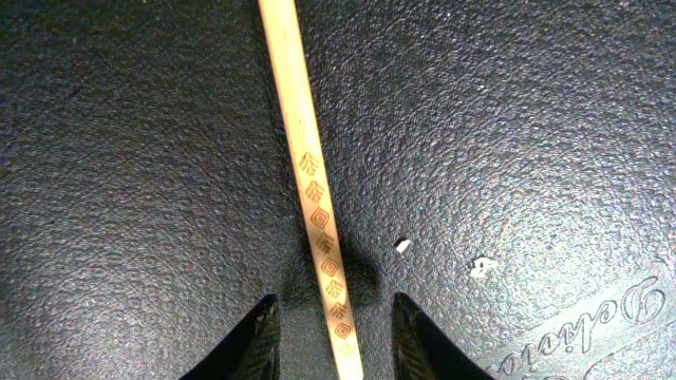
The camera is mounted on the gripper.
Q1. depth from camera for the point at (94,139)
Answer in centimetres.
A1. 8

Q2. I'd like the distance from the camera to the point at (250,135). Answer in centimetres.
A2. 9

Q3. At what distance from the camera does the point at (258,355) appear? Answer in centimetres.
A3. 7

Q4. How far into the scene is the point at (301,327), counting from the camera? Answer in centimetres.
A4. 10

